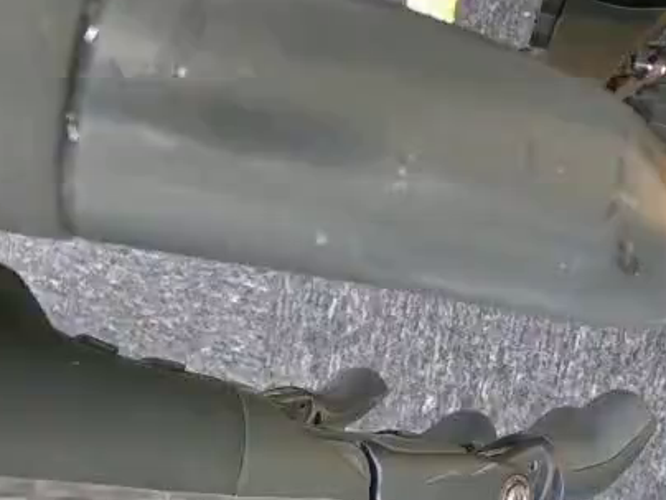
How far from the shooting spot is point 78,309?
1.040m

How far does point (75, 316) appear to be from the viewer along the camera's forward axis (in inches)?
41.23

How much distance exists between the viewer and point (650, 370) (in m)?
0.593

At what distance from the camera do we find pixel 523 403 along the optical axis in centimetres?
66.4

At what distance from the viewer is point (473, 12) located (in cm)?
71.6

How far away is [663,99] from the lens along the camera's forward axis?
57.9 cm

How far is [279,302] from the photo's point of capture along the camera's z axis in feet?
2.772

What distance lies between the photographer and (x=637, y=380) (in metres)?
0.600

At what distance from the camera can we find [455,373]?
709mm
